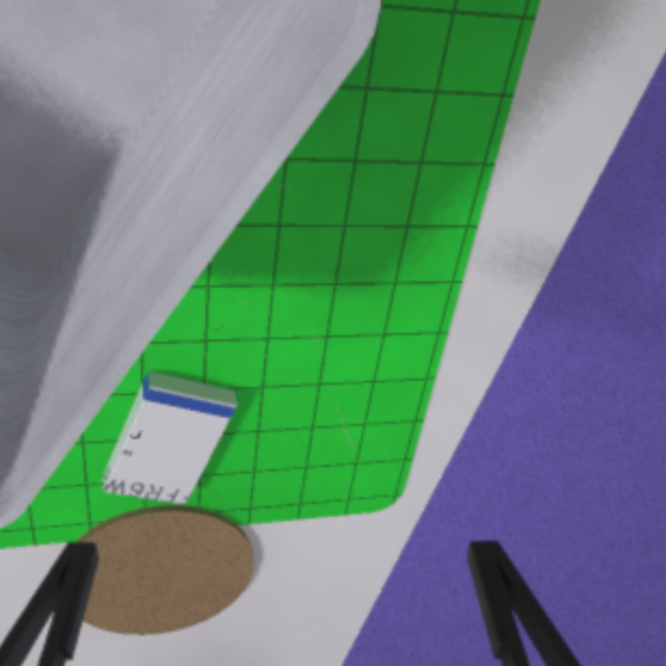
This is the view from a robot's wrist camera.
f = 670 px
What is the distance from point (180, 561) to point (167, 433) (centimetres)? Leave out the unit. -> 9.1
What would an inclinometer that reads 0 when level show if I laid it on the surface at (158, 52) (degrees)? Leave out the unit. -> 0
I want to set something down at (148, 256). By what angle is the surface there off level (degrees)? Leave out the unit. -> 90
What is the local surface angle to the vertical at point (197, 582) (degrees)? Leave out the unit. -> 90
